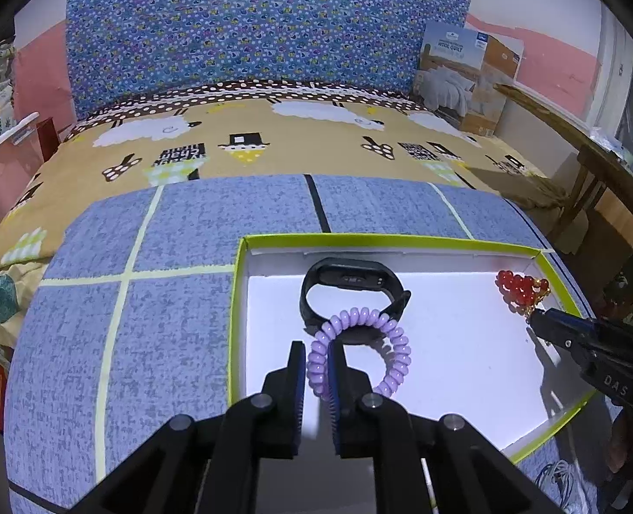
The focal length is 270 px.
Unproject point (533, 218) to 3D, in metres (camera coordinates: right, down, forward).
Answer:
(0.570, -0.117, 0.523)

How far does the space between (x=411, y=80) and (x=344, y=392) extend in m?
1.521

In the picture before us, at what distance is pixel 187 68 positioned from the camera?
0.818m

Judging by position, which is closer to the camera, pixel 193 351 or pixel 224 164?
pixel 193 351

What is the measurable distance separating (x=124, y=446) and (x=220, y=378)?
7.0 cm

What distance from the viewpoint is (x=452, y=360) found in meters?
0.142

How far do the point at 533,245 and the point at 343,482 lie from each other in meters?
0.342

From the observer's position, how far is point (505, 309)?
0.586 feet

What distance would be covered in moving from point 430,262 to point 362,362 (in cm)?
9.6

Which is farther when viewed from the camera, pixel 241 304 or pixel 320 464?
pixel 241 304

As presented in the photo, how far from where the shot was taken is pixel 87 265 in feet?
0.513

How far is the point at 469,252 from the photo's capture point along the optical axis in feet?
0.621

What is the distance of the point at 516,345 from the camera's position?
0.505ft

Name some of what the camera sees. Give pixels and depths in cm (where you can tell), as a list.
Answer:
- black wristband (353, 277): 16.8 cm
- cardboard box (470, 78): 79.8 cm
- white cable (565, 480)
- green-rimmed white tray (237, 329)
- patterned bed (276, 147): 49.2 cm
- red bead bracelet (520, 286)

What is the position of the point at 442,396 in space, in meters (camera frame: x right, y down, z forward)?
(0.074, 0.079, 0.125)

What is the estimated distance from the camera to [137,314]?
0.456ft

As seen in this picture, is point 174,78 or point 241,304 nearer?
point 241,304

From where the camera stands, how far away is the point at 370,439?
5.7cm
